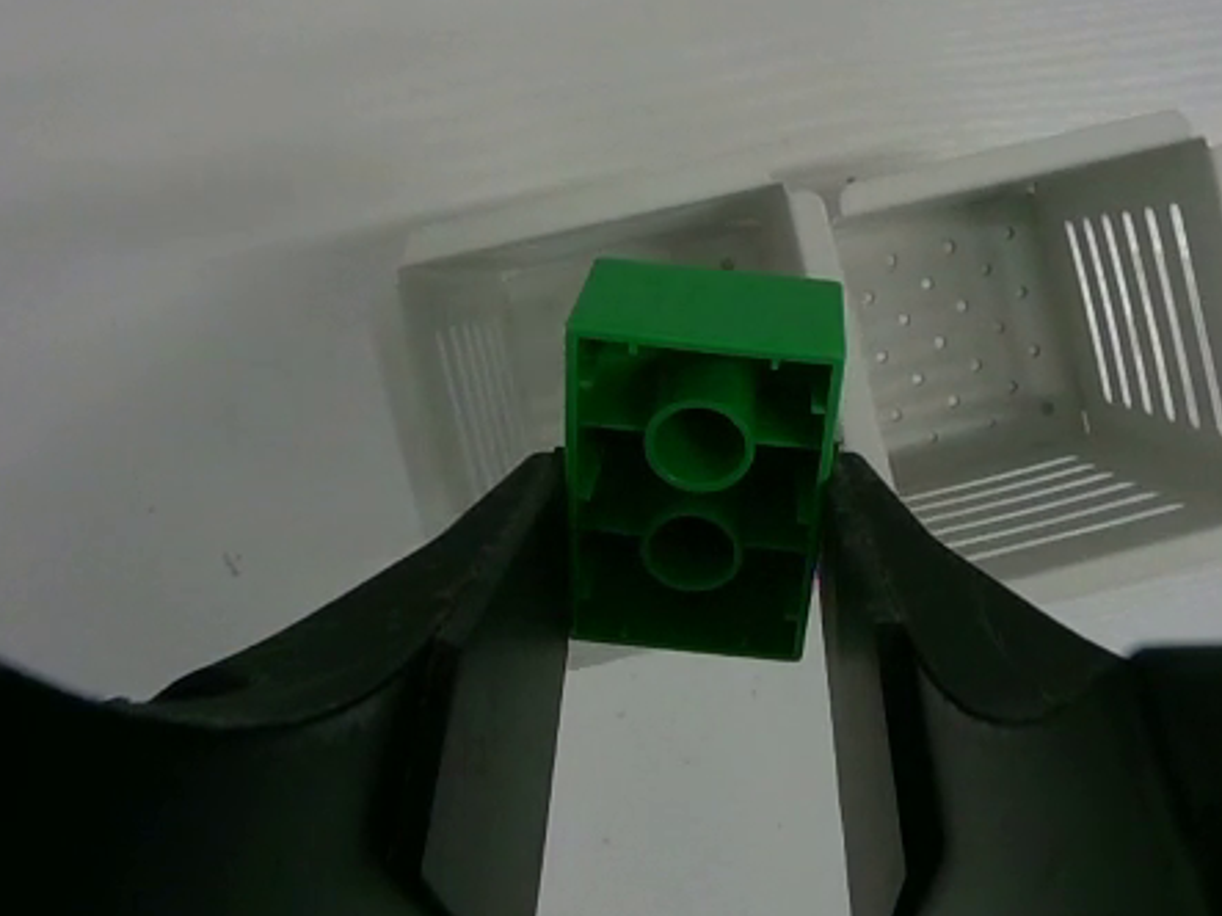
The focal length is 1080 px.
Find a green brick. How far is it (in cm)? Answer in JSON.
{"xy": [707, 376], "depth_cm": 12.6}
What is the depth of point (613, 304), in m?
0.13
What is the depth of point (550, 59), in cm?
30.1
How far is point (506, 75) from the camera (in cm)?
30.0
